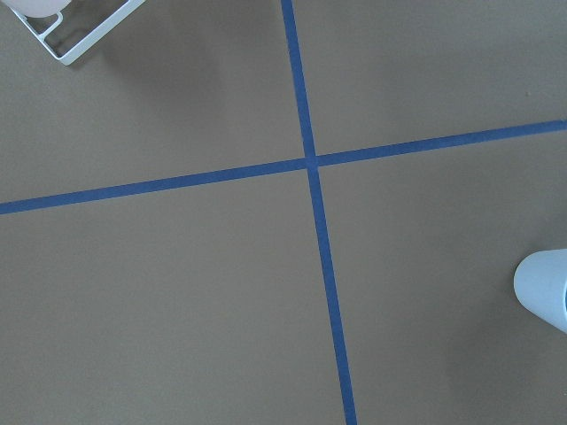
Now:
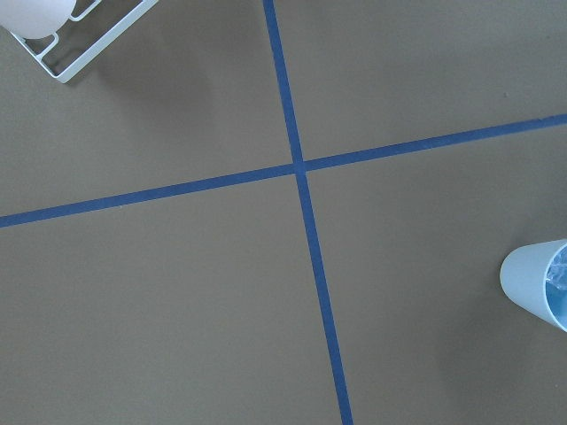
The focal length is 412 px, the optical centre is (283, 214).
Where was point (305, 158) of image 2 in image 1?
[317, 153]
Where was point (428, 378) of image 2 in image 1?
[435, 383]
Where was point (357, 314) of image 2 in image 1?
[366, 316]
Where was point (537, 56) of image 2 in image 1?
[562, 54]
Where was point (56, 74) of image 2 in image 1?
[59, 56]
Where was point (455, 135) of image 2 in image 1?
[474, 134]
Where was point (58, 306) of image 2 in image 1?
[56, 298]
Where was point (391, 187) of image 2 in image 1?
[405, 186]
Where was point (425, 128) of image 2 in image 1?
[443, 126]
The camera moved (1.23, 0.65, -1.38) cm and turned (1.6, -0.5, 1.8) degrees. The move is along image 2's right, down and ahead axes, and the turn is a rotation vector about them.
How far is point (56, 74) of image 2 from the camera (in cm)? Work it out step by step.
Match in image 1: (59, 56)
Lens distortion: small
With the camera's turn undone = (59, 56) rotated by (-1.6, 0.5, -1.8) degrees = (61, 77)
Disparity in x = 61 - 56 = 5 px, too small to triangulate
Depth by eye: about 38.6 cm
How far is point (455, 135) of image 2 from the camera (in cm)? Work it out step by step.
Match in image 1: (474, 134)
Lens distortion: small
With the camera's turn undone = (474, 134) rotated by (-1.6, 0.5, -1.8) degrees = (475, 140)
Disparity in x = 475 - 455 = 20 px
Pixels from centre = 475 - 283 = 192 px
Depth = (focal length * move right - pixels from centre * move ahead) / disparity = (412 * 1.23 - 192 * (-1.38)) / 20 = (506.76 - (-264.96)) / 20 = 771.72 / 20 = 38.6 cm
